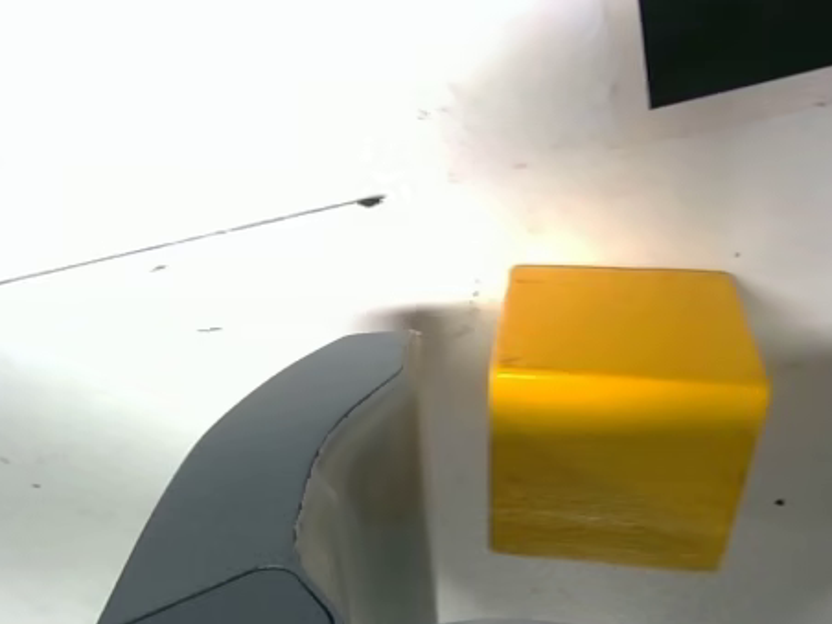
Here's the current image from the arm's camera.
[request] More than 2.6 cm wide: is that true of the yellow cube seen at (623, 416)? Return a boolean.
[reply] True
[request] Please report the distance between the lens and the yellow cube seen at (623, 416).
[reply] 110 mm.
